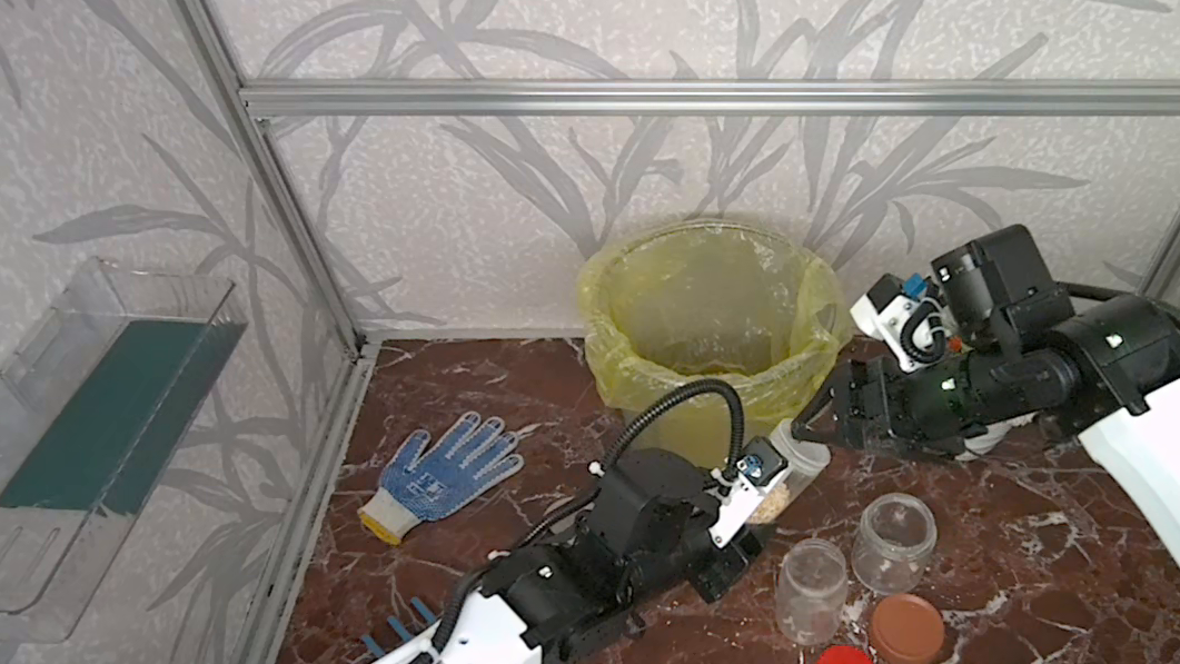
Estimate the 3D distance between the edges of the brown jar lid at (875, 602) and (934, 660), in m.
0.087
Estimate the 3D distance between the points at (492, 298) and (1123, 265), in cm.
92.5
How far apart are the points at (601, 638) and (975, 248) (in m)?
0.365
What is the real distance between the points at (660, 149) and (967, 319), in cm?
59.5
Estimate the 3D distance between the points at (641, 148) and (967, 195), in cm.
43.7
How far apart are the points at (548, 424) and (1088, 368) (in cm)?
79.2
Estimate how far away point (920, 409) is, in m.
0.607
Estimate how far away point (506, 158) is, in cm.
104.2
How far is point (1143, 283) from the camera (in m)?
1.193
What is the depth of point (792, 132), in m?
1.025
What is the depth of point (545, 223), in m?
1.120
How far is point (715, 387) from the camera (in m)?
0.587
